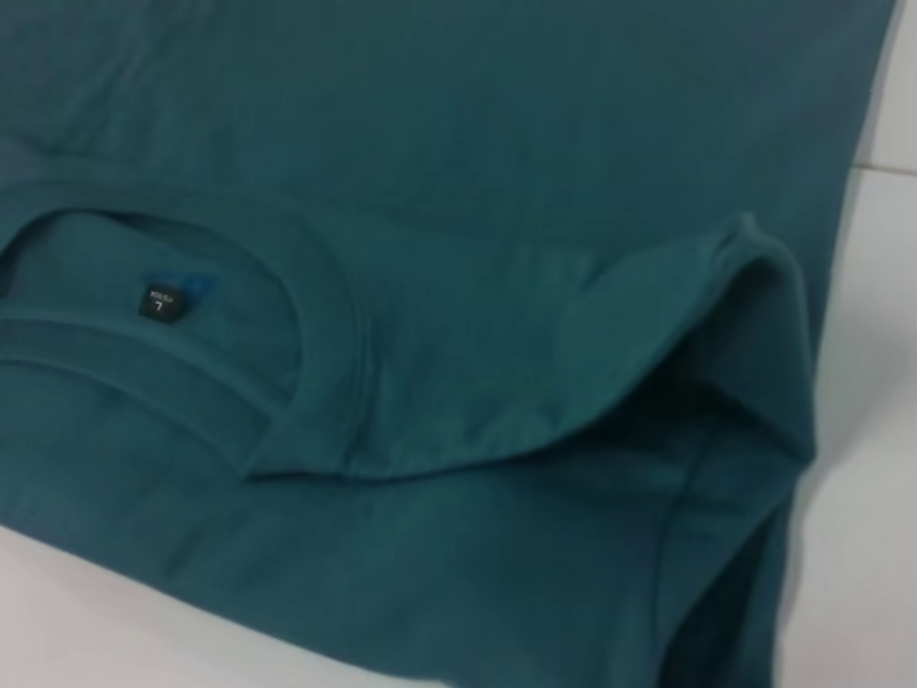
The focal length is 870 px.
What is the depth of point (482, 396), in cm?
30.5
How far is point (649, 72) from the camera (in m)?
0.384
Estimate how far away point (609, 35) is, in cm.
40.3
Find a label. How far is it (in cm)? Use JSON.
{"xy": [162, 301], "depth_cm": 36.1}
